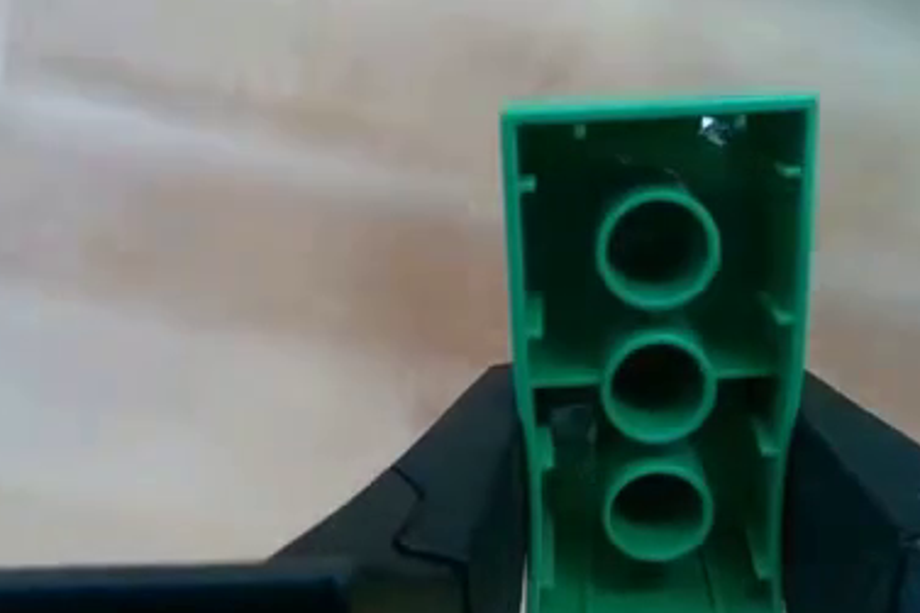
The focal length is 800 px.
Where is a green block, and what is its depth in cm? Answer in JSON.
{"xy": [684, 421], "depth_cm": 9.1}
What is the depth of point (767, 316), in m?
0.091
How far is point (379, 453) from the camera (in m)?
0.176
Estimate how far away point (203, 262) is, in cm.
17.0
